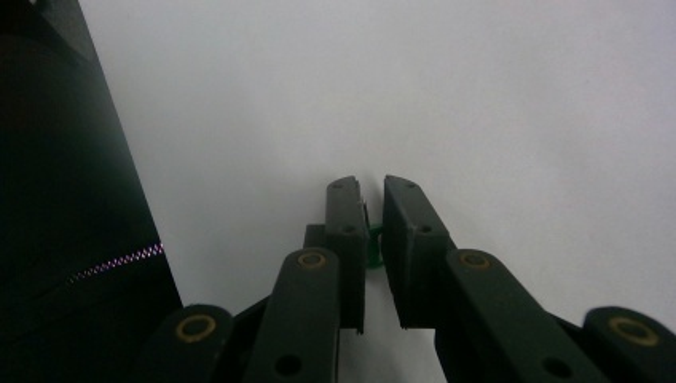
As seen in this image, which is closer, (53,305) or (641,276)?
(641,276)

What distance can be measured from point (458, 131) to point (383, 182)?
3.5 centimetres

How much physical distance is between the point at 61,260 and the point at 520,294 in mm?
168

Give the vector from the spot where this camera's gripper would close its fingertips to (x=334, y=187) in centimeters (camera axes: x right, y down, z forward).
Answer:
(-1.0, -0.8, -1.7)

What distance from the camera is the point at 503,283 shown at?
65 mm

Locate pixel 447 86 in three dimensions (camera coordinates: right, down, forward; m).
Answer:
(0.038, -0.036, 0.121)

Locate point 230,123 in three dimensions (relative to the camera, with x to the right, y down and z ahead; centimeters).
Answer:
(-3.8, -2.4, 12.4)

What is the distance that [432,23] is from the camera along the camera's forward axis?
0.412ft

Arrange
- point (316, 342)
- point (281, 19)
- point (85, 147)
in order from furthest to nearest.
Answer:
point (85, 147)
point (281, 19)
point (316, 342)

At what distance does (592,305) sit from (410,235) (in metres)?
0.07

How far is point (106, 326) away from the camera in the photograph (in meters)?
0.14

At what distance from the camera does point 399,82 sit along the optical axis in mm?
122

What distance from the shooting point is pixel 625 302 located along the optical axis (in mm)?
104

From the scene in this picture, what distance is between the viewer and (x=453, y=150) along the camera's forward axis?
11.6 centimetres

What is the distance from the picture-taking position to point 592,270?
106 millimetres

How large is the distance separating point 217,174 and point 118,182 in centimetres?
5.9

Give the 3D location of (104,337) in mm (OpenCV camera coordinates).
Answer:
(-93, 58, 137)

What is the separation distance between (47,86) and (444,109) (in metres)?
0.18

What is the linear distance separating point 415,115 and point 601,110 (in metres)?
0.06

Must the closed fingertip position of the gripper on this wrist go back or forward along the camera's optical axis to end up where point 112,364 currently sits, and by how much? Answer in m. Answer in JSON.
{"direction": "forward", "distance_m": 0.023}

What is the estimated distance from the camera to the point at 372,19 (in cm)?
12.7

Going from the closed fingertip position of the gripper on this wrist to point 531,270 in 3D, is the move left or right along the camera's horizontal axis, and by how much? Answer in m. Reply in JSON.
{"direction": "right", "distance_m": 0.052}

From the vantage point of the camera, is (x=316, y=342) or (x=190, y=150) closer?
(x=316, y=342)

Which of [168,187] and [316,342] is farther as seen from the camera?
[168,187]

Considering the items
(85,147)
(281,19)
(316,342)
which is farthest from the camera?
(85,147)

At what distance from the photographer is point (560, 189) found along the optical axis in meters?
0.11

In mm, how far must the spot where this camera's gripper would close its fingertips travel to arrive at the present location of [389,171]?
16
